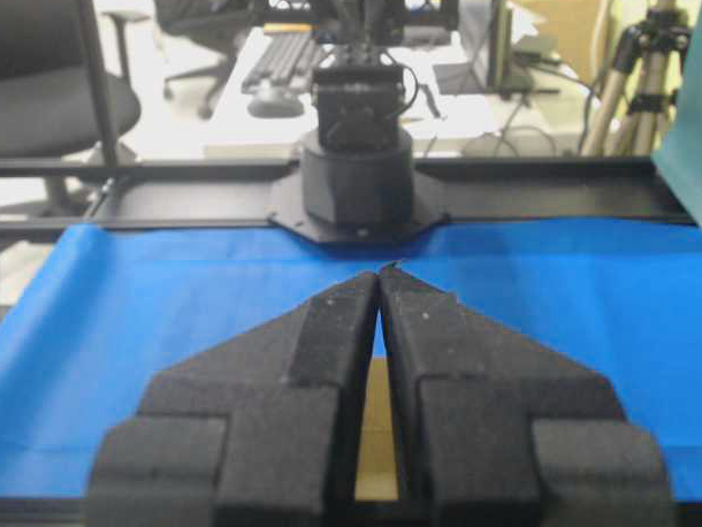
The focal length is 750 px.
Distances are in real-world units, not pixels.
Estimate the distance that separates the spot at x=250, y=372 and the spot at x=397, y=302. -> 1.5 inches.
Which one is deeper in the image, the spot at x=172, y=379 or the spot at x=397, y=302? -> The spot at x=397, y=302.
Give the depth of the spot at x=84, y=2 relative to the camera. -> 28.0 inches.
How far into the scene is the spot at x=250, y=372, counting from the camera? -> 3.6 inches.
